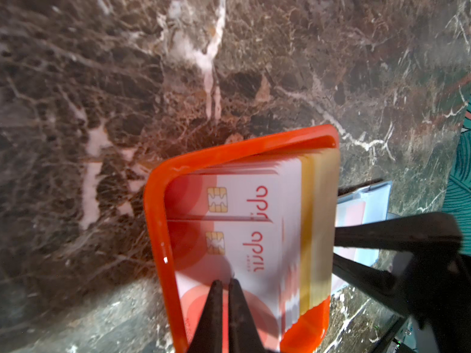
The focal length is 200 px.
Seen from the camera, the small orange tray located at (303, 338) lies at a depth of 13 cm.
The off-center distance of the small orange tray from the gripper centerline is 5 cm to the right.
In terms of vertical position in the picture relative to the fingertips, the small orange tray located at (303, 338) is further down.
